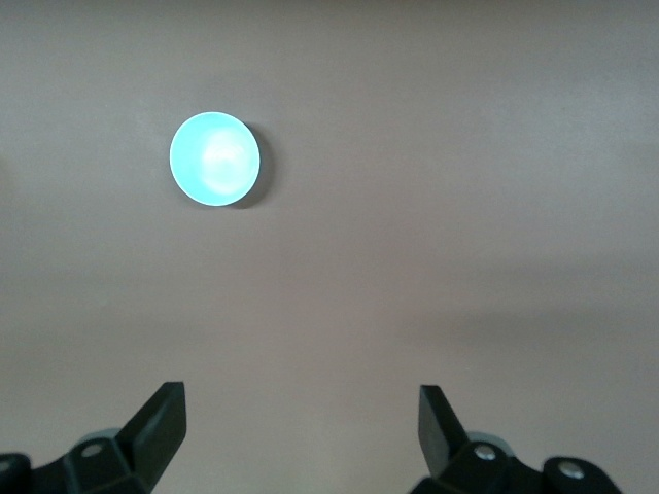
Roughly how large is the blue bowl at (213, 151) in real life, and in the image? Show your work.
Real span ≈ 12.1 cm
Edges: (214, 112), (214, 205)
Span in pixels = 205 - 112 = 93 px
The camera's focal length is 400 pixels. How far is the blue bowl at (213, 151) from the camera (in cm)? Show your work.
Distance from the camera = focal length · real span / span in pixels = 400 · 12.1 / 93 = 52.0 cm
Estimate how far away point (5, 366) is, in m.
0.63
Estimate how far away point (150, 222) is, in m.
0.58
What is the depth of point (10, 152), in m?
0.58
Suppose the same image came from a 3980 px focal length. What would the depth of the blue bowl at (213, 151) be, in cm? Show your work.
Distance from the camera = focal length · real span / span in pixels = 3980 · 12.1 / 93 = 517.8 cm
